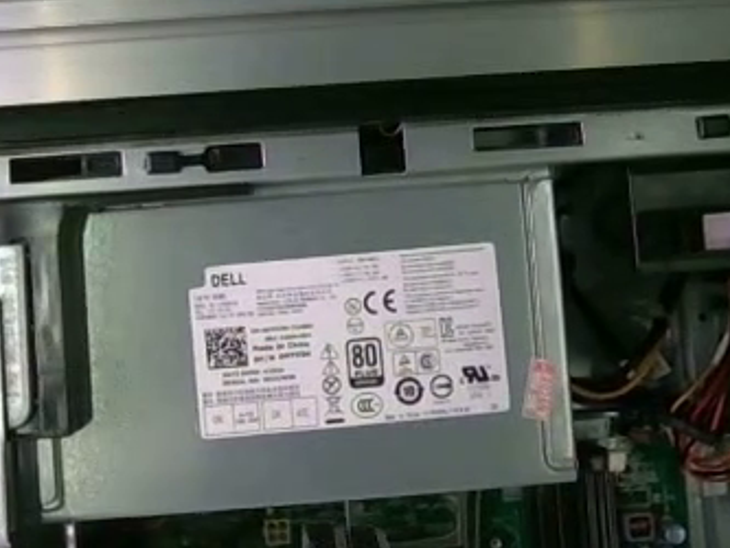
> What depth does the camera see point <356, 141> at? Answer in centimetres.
20.9 cm
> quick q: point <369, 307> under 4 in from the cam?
no
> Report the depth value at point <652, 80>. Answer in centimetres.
21.6 cm
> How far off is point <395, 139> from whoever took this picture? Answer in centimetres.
21.2 cm
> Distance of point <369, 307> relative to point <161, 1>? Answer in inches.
8.6 in
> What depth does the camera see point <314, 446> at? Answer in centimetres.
21.7 cm
